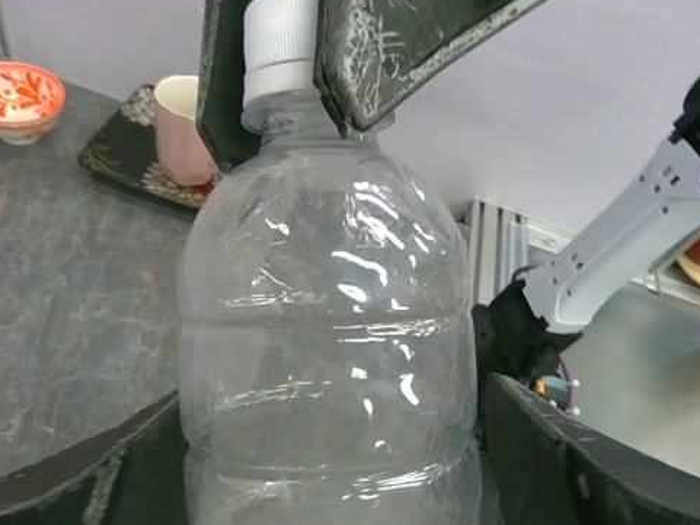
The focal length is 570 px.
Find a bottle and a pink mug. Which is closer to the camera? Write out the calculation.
Bottle: pixel (326, 339), depth: about 9.6 cm
Pink mug: pixel (185, 157), depth: about 67.0 cm
Comparison: 9.6 < 67.0
Closer to the camera: bottle
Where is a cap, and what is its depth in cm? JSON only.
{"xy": [281, 18], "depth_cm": 10.6}
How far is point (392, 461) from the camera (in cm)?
10.0
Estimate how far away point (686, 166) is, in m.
0.420
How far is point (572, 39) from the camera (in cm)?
66.7
